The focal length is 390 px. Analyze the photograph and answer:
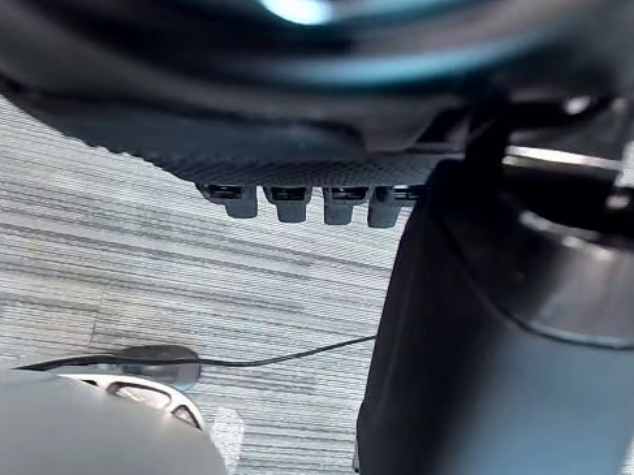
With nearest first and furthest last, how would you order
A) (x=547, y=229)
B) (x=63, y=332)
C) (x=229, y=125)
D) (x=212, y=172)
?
1. (x=547, y=229)
2. (x=229, y=125)
3. (x=212, y=172)
4. (x=63, y=332)

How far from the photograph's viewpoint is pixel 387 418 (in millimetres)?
63

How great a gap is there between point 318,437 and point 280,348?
16.4 cm

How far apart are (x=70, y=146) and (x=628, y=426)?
26.56 inches

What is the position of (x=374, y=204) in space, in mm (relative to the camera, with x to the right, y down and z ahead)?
(18, -10, 122)

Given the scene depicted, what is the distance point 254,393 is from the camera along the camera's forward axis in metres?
0.607

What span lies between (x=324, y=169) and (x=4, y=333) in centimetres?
63.4

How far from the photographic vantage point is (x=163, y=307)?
579 mm

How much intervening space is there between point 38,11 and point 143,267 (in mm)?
578

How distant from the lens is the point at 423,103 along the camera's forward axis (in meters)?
0.054

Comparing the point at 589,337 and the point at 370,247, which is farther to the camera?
the point at 370,247

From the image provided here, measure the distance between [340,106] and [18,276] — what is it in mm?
643

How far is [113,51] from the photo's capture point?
0.053 m

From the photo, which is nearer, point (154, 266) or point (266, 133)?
point (266, 133)

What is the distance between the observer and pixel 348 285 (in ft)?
2.148

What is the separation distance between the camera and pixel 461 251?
0.051 m

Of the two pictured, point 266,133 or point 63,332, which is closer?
point 266,133

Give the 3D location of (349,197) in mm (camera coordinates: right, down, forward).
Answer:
(10, -12, 120)

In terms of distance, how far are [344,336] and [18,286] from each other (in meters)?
0.480

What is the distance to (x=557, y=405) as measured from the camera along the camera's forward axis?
46 mm

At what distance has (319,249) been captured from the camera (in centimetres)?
64.9

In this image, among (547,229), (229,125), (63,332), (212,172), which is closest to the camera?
(547,229)

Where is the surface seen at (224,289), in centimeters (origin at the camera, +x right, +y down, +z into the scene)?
(-14.5, 8.2, 60.3)
